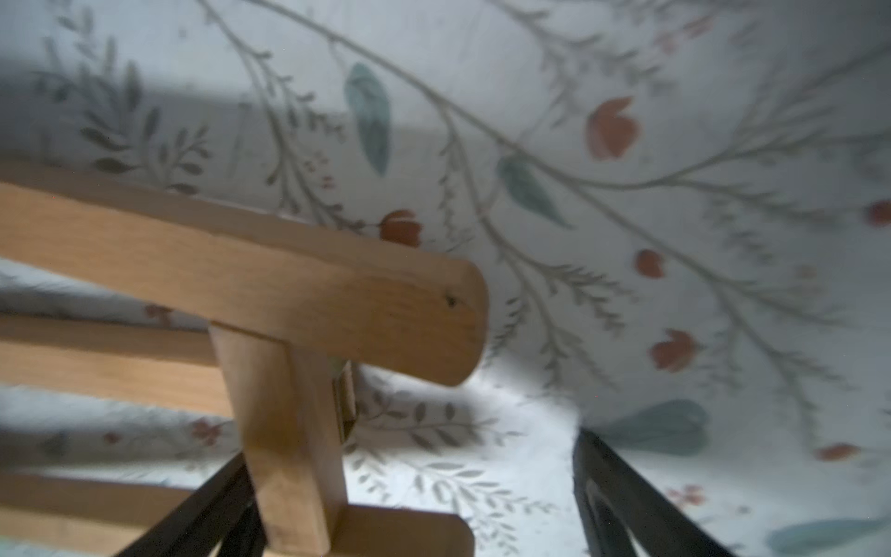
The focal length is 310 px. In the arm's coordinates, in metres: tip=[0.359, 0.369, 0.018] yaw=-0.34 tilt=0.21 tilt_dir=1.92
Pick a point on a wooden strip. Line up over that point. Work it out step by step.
Wooden strip: pixel (274, 437)
Going straight down, the gripper lands at: (437, 431)
Offset right in the picture ≈ -0.032 m
Offset up in the picture ≈ 0.022 m
Picture right, in the arm's axes = (cos(yaw), sin(yaw)) = (cos(-0.34), sin(-0.34)) = (0.943, -0.333)
Picture up, in the arm's axes = (-sin(yaw), cos(yaw)) = (0.333, 0.943)
Move = offset right · picture right + offset up · picture up = -0.032 · (0.943, -0.333) + 0.022 · (0.333, 0.943) = (-0.023, 0.031) m
Goal = tip + move = (0.359, 0.369) + (-0.023, 0.031) = (0.336, 0.400) m
Length of the move = √((-0.023)² + 0.031²) = 0.039 m
Lined up before the move (within 0.02 m)? 0.039 ≥ 0.02, so no
